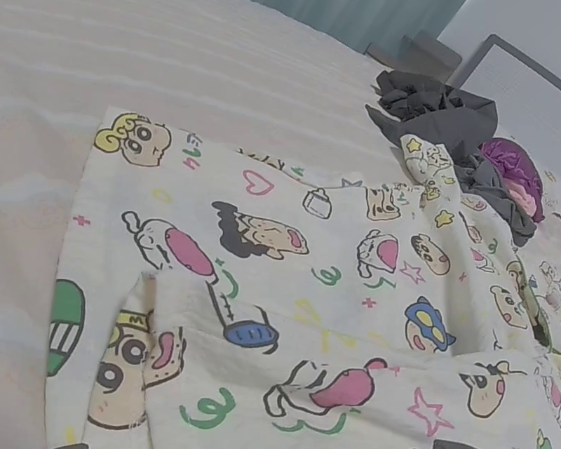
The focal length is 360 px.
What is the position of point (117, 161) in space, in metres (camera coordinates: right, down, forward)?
(-0.090, -0.036, 0.191)

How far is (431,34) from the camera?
1.924 metres

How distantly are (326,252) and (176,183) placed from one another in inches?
4.04

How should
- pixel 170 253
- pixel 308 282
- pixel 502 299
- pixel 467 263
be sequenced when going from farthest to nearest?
pixel 502 299, pixel 467 263, pixel 308 282, pixel 170 253

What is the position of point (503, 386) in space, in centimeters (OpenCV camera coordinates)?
(12.0, 8.3, 16.5)

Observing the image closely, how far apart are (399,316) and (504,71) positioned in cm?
188.5

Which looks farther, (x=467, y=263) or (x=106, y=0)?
(x=106, y=0)

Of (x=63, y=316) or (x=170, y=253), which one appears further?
(x=170, y=253)

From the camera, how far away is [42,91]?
0.707 feet

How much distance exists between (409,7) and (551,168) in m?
1.066

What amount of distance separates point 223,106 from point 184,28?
9.44 inches

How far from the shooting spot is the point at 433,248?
32.3cm

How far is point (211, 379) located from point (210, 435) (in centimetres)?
2.2

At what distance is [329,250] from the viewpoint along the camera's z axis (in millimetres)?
236

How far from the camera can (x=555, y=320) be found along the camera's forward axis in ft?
1.326

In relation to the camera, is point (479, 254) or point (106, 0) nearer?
point (479, 254)

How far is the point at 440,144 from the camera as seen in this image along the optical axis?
590mm

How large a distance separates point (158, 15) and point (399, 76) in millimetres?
532

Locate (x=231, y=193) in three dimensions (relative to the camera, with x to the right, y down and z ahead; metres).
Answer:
(-0.031, -0.019, 0.229)

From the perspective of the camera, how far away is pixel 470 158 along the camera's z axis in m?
0.602

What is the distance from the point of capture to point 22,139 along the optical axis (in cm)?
17.3

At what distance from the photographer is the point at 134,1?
493mm

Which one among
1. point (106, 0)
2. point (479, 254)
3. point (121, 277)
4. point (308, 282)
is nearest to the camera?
point (121, 277)
